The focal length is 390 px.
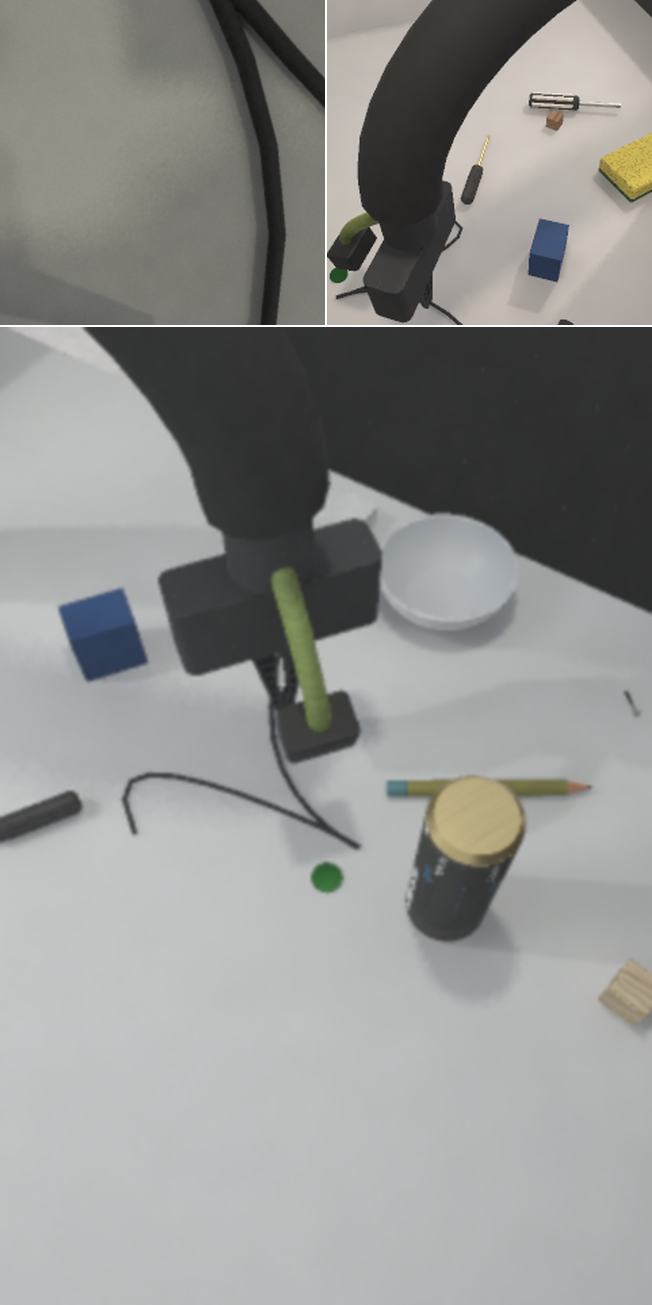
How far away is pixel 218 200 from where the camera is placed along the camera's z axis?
0.094 m

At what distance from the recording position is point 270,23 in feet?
0.270

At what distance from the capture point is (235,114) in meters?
0.090

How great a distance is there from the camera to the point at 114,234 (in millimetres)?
100

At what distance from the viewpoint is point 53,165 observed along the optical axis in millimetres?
98
